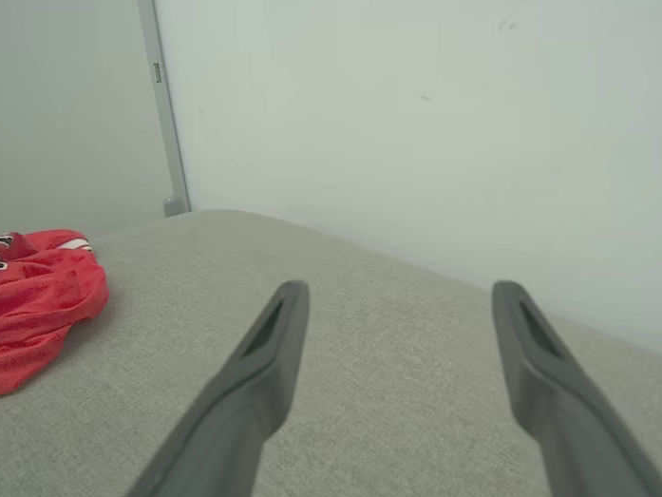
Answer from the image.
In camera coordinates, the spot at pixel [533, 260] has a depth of five hundred seventy-one millimetres.
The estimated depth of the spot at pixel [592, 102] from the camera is four hundred seventy-three millimetres.
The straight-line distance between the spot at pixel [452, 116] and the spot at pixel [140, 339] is four hundred forty-one millimetres.
